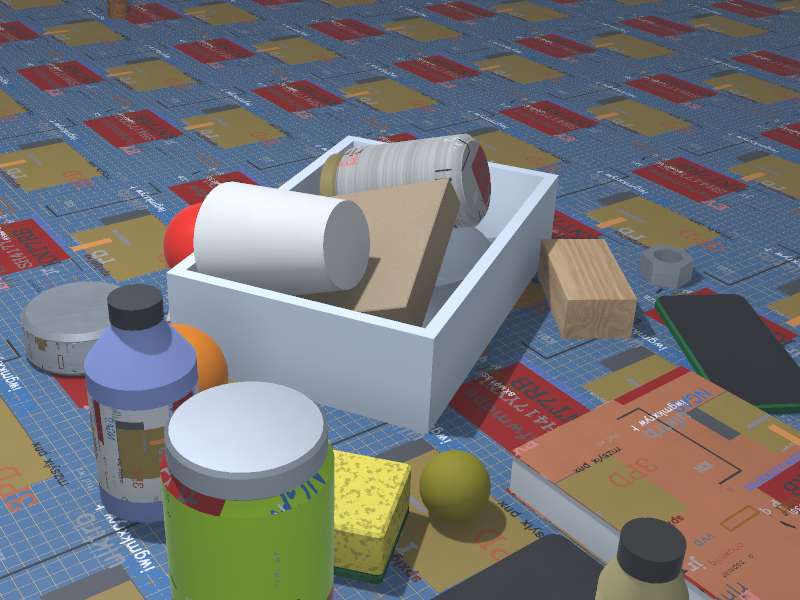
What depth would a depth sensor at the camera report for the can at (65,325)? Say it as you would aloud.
seventy-seven centimetres
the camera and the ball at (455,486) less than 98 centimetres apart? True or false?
true
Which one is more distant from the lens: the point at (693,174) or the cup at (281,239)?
the point at (693,174)
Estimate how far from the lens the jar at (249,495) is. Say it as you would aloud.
forty-five centimetres
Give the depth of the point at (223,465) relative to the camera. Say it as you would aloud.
forty-five centimetres
